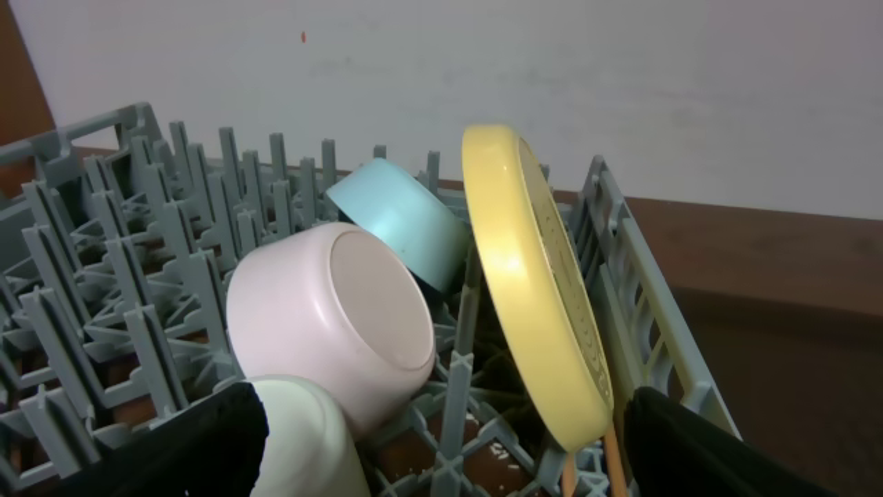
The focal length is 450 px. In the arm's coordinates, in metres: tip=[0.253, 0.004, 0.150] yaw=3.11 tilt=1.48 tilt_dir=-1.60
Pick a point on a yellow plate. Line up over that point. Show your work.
Yellow plate: pixel (529, 261)
Going straight down, the gripper lands: below the picture
Gap right in the picture: about 0.034 m
Gap up in the picture: about 0.084 m
Picture right, in the arm's axes = (cos(yaw), sin(yaw)) = (cos(3.11), sin(3.11)) = (-1.000, 0.032)
Picture up, in the arm's axes = (-sin(yaw), cos(yaw)) = (-0.032, -1.000)
Move = gap right * picture right + gap up * picture up = 0.034 * (-1.000, 0.032) + 0.084 * (-0.032, -1.000) = (-0.037, -0.083) m
New position = tip + move = (0.253, 0.004) + (-0.037, -0.083) = (0.216, -0.079) m
Length of the move = sqrt((-0.037)^2 + (-0.083)^2) = 0.091 m
Lined up to begin with (within 0.02 m)? 0.091 >= 0.02, so no
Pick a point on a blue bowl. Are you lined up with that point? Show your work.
Blue bowl: pixel (378, 195)
Going straight down, the gripper lands: below the picture
Gap right in the picture: about -0.041 m
Gap up in the picture: about 0.213 m
Picture right, in the arm's axes = (cos(yaw), sin(yaw)) = (cos(3.11), sin(3.11)) = (-1.000, 0.032)
Picture up, in the arm's axes = (-sin(yaw), cos(yaw)) = (-0.032, -1.000)
Move = gap right * picture right + gap up * picture up = -0.041 * (-1.000, 0.032) + 0.213 * (-0.032, -1.000) = (0.034, -0.214) m
New position = tip + move = (0.253, 0.004) + (0.034, -0.214) = (0.287, -0.210) m
Length of the move = sqrt(0.034^2 + (-0.214)^2) = 0.217 m
Lined up (within 0.02 m)? 0.217 >= 0.02, so no
